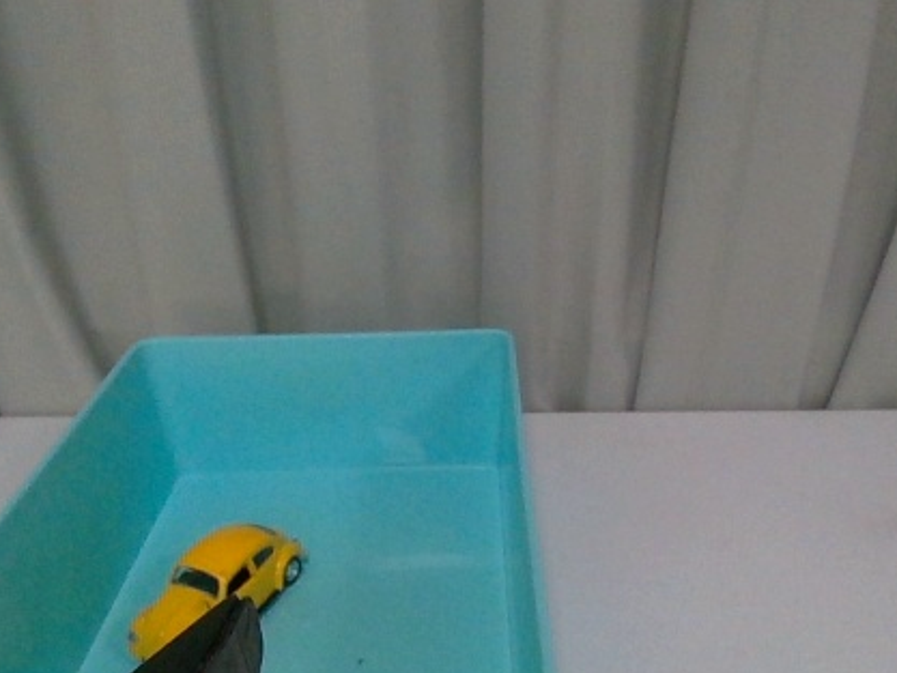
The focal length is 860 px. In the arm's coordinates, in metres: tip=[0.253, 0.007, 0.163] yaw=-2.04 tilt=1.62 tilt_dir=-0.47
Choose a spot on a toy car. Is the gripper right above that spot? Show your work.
Toy car: at (216, 577)
Going straight down, the gripper lands: below the image
Gap right in the image ≈ -0.155 m
Gap up in the image ≈ 0.269 m
Image right, in the arm's axes = (cos(yaw), sin(yaw)) = (cos(-2.04), sin(-2.04)) = (-0.452, -0.892)
Image up, in the arm's axes = (-sin(yaw), cos(yaw)) = (0.892, -0.452)
Move = gap right × image right + gap up × image up = -0.155 × (-0.452, -0.892) + 0.269 × (0.892, -0.452) = (0.310, 0.017) m
New position = tip + move = (0.253, 0.007) + (0.310, 0.017) = (0.563, 0.024) m
Length of the move = √(0.310² + 0.017²) = 0.310 m
Lined up (within 0.02 m)? 0.310 ≥ 0.02, so no
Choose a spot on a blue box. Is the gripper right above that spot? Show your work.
Blue box: at (530, 564)
Going straight down, the gripper lands: below the image
Gap right in the image ≈ 0.000 m
Gap up in the image ≈ 0.208 m
Image right, in the arm's axes = (cos(yaw), sin(yaw)) = (cos(-2.04), sin(-2.04)) = (-0.452, -0.892)
Image up, in the arm's axes = (-sin(yaw), cos(yaw)) = (0.892, -0.452)
Move = gap right × image right + gap up × image up = 0.000 × (-0.452, -0.892) + 0.208 × (0.892, -0.452) = (0.186, -0.094) m
New position = tip + move = (0.253, 0.007) + (0.186, -0.094) = (0.439, -0.087) m
Length of the move = √(0.186² + (-0.094)²) = 0.208 m
Lined up (within 0.02 m)? 0.208 ≥ 0.02, so no
